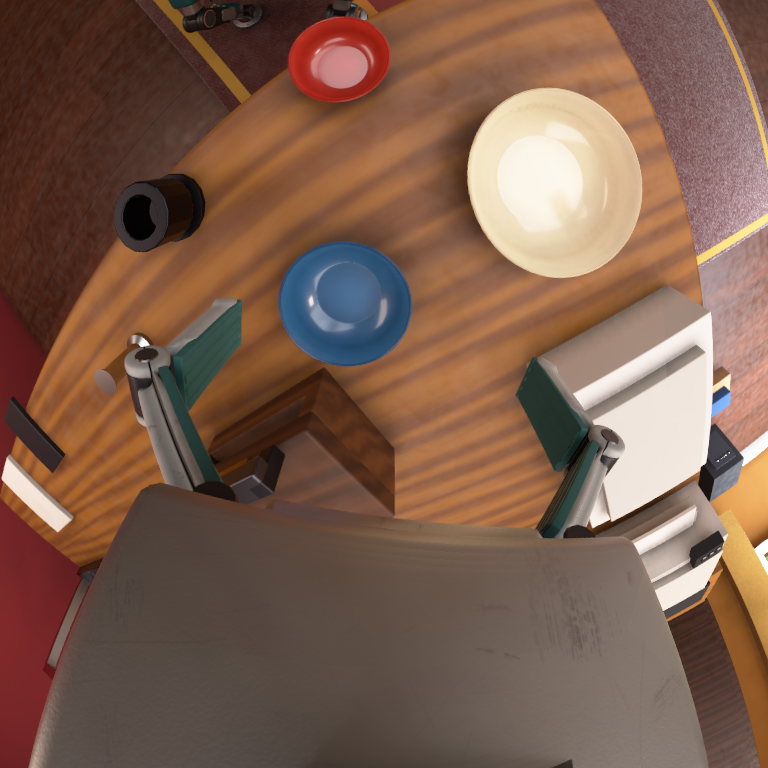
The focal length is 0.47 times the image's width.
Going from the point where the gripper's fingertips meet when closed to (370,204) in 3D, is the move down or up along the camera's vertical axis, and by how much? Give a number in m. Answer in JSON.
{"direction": "up", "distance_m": 0.161}

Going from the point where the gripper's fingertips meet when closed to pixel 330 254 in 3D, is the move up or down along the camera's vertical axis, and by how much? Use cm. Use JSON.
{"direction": "up", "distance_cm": 11.2}

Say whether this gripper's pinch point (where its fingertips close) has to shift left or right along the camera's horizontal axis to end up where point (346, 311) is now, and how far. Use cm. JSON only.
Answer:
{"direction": "left", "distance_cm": 4.3}

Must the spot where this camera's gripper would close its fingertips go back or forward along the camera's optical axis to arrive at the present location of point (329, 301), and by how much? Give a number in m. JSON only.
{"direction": "forward", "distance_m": 0.207}

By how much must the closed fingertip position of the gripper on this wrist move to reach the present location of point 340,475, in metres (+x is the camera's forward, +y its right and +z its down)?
(0.191, -0.047, 0.112)

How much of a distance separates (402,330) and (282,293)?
12.3 centimetres

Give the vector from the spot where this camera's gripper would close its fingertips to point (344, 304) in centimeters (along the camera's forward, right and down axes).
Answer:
(20.9, -4.5, -6.8)

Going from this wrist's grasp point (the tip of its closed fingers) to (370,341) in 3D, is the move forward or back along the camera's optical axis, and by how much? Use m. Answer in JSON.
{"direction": "forward", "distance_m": 0.214}

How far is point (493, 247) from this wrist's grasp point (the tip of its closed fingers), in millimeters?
245

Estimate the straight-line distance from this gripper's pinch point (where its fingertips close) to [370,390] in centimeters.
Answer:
28.0

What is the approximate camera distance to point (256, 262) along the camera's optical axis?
36.0cm

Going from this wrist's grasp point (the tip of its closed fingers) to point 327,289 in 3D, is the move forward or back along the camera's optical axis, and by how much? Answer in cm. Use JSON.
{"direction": "forward", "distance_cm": 19.9}

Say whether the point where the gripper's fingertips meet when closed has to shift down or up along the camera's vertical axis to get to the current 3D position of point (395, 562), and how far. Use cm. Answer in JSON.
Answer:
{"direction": "down", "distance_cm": 4.3}

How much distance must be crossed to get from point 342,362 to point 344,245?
121 mm

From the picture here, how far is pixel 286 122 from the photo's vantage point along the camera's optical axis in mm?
279

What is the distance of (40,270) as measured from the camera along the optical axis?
106.7 cm

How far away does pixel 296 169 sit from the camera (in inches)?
12.07

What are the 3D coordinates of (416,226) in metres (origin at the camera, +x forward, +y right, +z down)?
(0.340, 0.033, -0.159)

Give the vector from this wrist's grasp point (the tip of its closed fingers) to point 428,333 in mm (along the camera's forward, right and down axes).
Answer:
(234, 49, -40)

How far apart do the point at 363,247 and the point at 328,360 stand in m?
0.124
